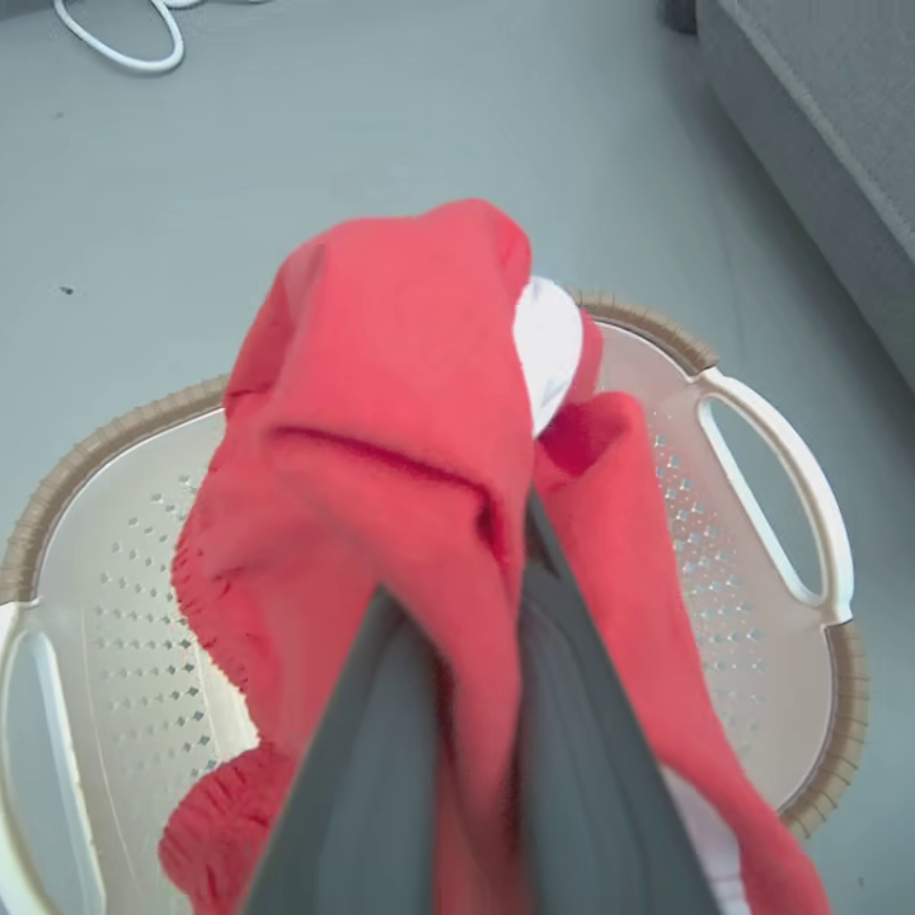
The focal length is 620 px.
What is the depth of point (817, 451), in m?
0.445
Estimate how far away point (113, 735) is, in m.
0.239
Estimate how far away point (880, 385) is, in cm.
47.0
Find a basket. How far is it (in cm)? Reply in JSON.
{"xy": [145, 707], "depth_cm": 26.6}
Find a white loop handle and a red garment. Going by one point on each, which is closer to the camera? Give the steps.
White loop handle: at (722, 385), depth ≈ 26.1 cm
Red garment: at (376, 465), depth ≈ 7.6 cm
Compare the depths: 7.6 < 26.1
Closer to the camera: red garment
